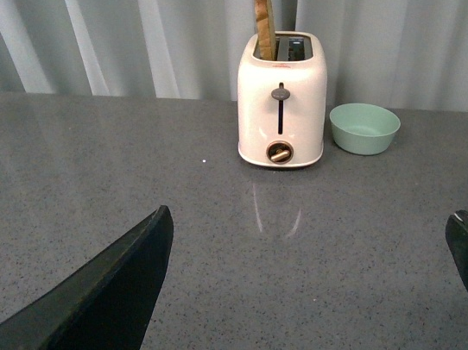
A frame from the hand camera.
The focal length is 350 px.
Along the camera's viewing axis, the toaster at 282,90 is 44.4 centimeters out.
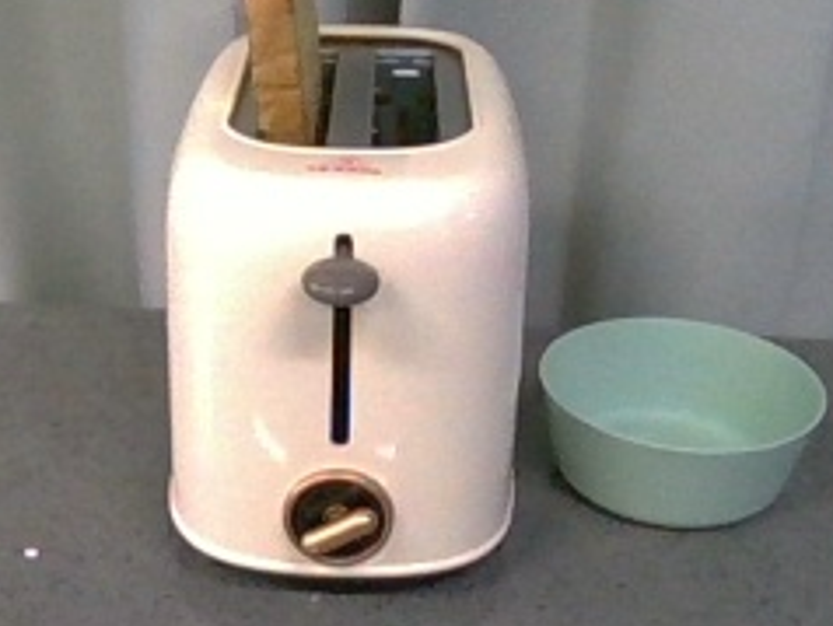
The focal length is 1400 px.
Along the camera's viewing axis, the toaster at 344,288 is 43.5 centimeters out.
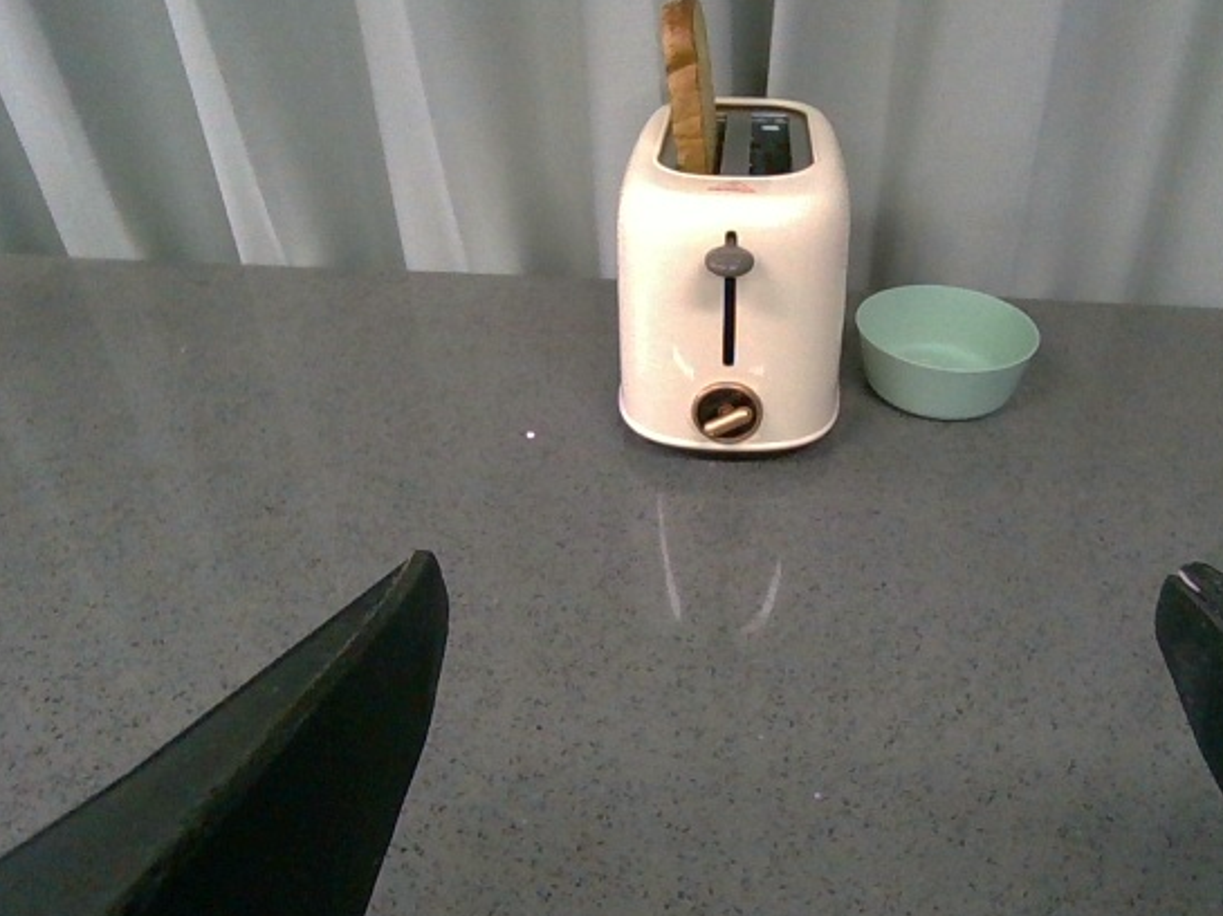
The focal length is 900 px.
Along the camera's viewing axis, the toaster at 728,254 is 44.6 centimeters out.
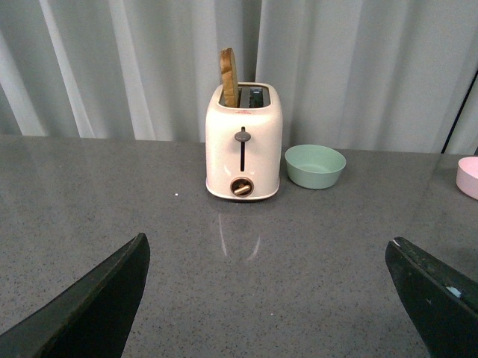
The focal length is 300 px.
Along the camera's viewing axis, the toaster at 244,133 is 44.6 centimeters out.
